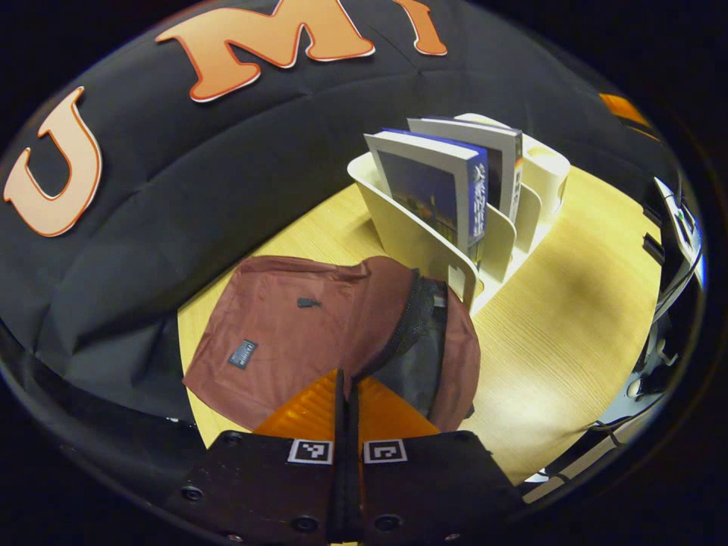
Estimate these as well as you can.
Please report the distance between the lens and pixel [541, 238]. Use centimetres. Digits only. 35.4
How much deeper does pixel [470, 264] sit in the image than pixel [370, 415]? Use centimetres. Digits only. 13.7
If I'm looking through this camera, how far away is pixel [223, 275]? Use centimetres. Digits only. 52.3
